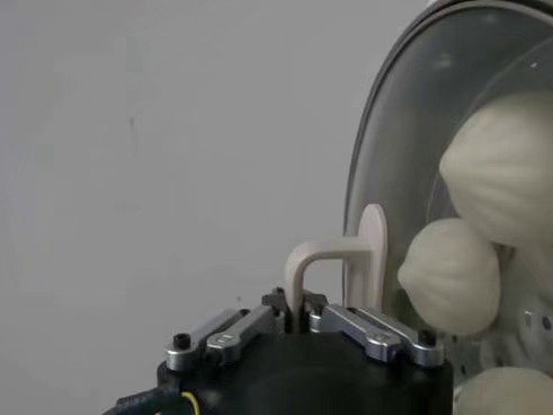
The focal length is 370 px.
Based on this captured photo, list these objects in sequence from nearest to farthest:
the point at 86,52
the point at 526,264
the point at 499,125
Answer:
the point at 499,125, the point at 526,264, the point at 86,52

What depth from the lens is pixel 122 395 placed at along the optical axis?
479mm

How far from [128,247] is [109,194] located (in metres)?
0.071

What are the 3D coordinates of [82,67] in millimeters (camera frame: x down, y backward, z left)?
(-174, -457, 241)

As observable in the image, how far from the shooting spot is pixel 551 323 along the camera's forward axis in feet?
0.619

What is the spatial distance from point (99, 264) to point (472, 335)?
0.421m

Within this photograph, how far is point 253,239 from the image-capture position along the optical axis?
18.74 inches

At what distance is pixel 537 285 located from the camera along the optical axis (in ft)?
0.652

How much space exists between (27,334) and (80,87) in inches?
12.70

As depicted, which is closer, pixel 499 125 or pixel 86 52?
pixel 499 125

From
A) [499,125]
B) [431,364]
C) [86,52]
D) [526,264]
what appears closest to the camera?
[431,364]

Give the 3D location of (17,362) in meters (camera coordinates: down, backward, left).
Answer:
(0.201, -0.471, 0.337)

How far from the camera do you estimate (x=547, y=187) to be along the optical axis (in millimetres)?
162

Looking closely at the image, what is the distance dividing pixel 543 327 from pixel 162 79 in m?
0.450

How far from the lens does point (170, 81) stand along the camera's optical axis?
1.518 ft

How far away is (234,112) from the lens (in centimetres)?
46.8

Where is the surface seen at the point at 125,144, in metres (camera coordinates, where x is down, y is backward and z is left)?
(-0.079, -0.464, 0.190)

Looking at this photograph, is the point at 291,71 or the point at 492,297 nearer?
the point at 492,297

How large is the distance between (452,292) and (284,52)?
1.179ft

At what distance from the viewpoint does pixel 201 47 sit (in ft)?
1.516

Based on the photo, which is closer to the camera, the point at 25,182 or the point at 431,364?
the point at 431,364

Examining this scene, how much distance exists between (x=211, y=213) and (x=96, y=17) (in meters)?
0.281

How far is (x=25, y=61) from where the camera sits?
452 mm
